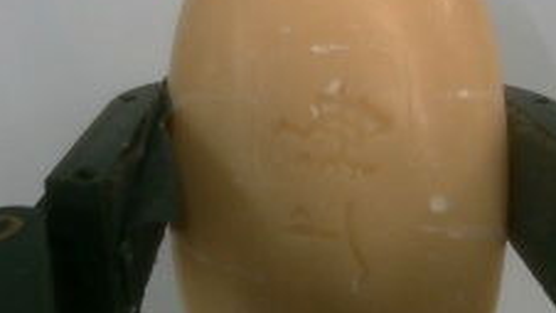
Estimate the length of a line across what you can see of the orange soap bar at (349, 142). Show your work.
Real size ≈ 4.8 cm
Endpoints: (175, 142), (505, 142)
Size in pixels = 505 − 175 = 330 px
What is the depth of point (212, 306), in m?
0.078
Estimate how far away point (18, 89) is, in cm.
15.1
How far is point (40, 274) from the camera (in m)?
0.054
